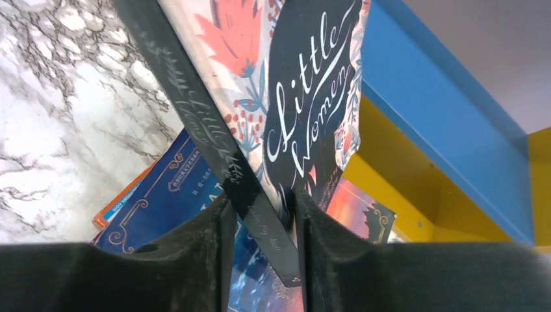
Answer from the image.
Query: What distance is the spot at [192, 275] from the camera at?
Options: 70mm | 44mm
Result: 70mm
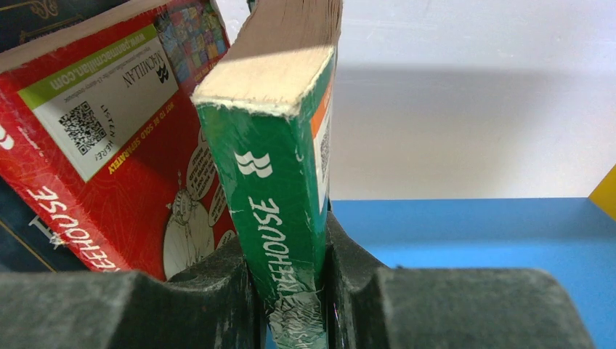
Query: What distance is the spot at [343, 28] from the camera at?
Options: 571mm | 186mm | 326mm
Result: 326mm
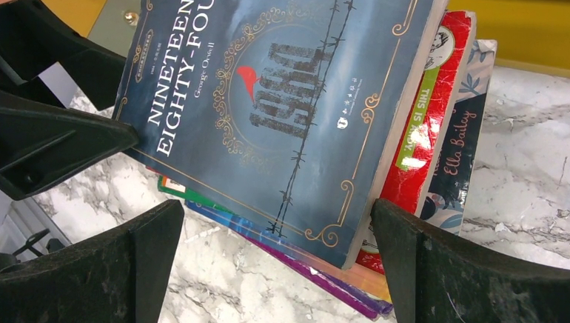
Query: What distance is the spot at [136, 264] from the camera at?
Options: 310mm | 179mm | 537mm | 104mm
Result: 104mm
